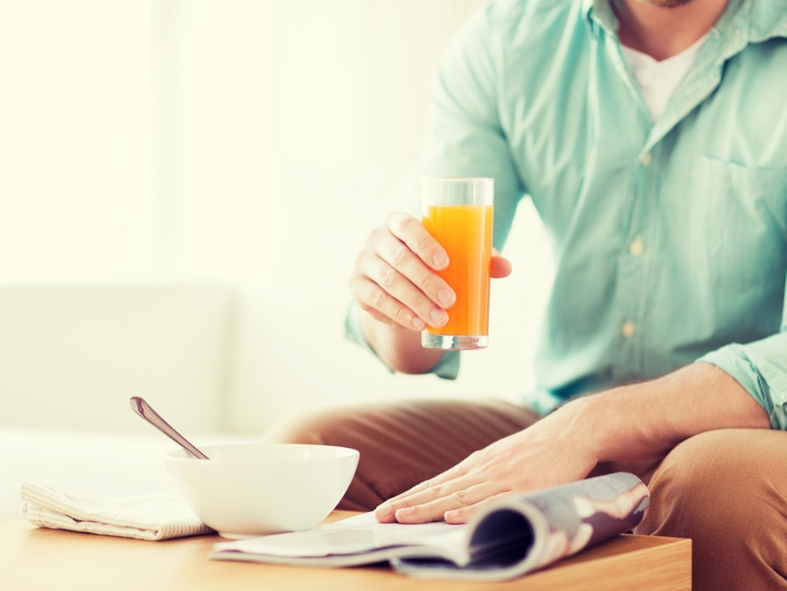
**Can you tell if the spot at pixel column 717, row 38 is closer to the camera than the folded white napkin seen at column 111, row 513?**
No.

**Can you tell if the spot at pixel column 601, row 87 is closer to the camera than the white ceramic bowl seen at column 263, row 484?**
No.

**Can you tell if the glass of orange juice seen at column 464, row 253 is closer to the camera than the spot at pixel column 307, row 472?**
No.

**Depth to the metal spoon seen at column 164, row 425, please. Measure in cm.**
The camera is 132.8 cm from the metal spoon seen at column 164, row 425.

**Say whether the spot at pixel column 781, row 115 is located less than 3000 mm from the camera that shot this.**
Yes.

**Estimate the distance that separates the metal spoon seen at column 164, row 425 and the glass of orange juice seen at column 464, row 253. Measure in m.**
Best guess: 0.323 m.

